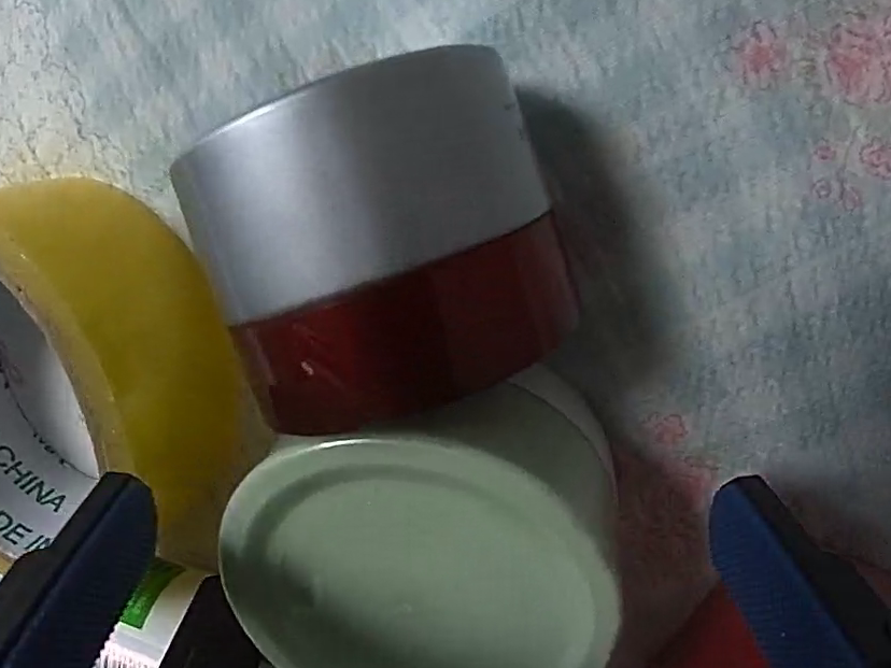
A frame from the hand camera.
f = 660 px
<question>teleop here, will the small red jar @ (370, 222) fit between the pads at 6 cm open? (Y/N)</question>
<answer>Y</answer>
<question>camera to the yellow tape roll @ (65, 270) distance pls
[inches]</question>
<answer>It's about 4.3 in away.</answer>
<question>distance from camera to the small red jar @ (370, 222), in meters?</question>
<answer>The small red jar @ (370, 222) sits about 0.076 m away.</answer>
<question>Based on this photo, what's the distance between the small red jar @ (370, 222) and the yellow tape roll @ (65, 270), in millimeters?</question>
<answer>Approximately 69 mm.</answer>
